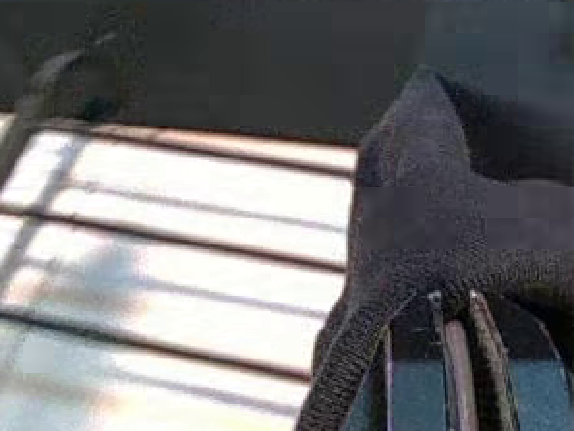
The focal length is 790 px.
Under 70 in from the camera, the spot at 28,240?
Yes

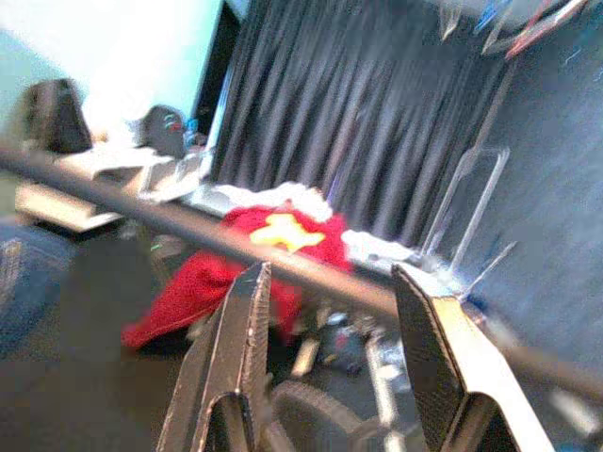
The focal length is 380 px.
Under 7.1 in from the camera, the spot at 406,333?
Yes

